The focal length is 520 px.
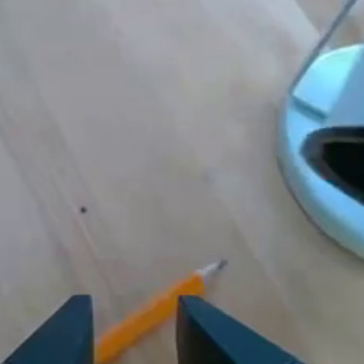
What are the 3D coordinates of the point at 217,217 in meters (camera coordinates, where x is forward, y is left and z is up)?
(0.207, -0.013, -0.014)

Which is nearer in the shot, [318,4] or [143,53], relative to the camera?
[143,53]

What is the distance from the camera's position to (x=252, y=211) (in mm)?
212

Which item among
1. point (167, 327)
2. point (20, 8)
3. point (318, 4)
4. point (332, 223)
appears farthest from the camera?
point (318, 4)

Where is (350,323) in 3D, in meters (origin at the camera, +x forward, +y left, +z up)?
(0.201, -0.060, -0.052)

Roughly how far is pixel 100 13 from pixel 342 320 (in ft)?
0.54

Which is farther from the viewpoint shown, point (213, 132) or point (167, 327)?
point (213, 132)

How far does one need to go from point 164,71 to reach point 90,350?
0.17 metres

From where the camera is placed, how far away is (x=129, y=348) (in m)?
0.18

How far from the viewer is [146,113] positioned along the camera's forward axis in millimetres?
221

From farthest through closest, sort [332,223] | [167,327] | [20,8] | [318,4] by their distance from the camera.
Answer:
[318,4], [20,8], [332,223], [167,327]

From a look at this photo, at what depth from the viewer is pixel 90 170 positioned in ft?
0.67

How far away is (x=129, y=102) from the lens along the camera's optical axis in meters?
0.22

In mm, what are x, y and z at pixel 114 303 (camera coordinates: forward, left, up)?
(182, 24, -43)

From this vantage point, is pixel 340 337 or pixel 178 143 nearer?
pixel 340 337

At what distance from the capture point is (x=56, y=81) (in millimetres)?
219

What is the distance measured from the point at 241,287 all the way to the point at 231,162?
5.2 cm

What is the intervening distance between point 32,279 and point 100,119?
0.240 ft

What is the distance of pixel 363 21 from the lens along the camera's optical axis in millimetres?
271

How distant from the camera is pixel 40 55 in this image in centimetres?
22.3

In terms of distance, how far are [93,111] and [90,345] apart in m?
0.14

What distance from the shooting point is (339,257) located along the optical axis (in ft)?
0.69

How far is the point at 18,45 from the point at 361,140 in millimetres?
158
